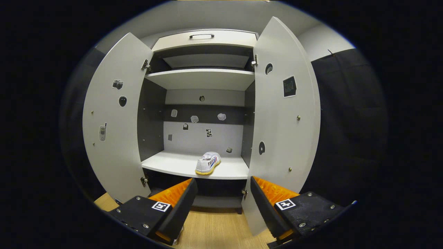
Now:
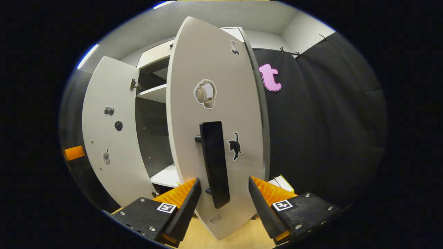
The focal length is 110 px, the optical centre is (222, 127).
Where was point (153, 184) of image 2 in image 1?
[143, 169]
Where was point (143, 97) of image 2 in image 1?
[150, 78]
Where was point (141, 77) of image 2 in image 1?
[152, 60]
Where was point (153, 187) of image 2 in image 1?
[142, 172]
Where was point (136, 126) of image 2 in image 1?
[138, 105]
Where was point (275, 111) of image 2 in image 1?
hidden
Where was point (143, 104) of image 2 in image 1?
[148, 86]
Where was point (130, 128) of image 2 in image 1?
[133, 106]
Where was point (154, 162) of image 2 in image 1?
[147, 145]
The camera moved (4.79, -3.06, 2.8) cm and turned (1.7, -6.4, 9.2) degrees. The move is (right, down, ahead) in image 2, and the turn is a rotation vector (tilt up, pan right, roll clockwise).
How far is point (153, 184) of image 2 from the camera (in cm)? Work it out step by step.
In image 1: (143, 169)
Lens distortion: too large to triangulate
Estimated depth ≈ 38.7 cm
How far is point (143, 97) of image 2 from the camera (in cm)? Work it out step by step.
In image 1: (150, 78)
Lens distortion: too large to triangulate
Estimated depth ≈ 42.7 cm
